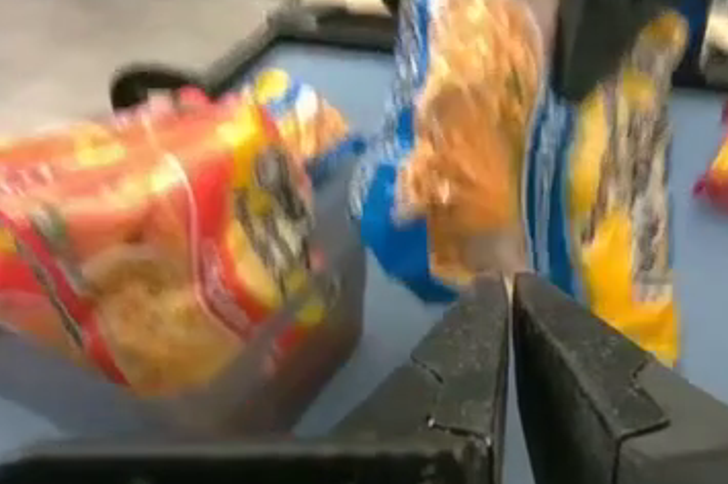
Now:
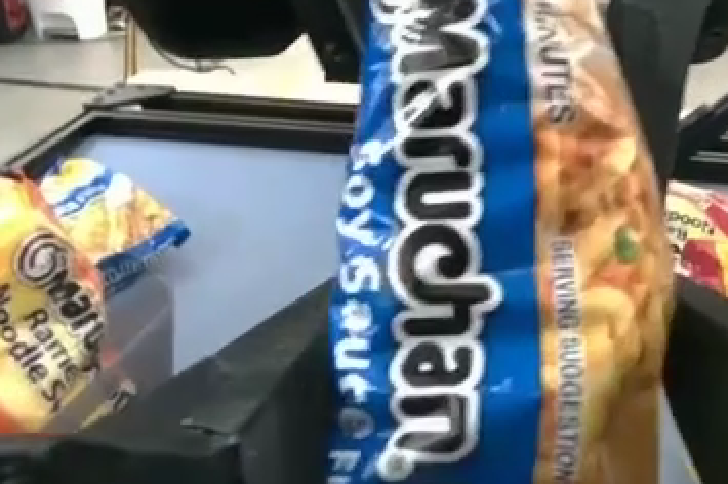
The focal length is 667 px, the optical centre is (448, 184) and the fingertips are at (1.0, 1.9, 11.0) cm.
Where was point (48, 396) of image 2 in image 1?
[276, 279]
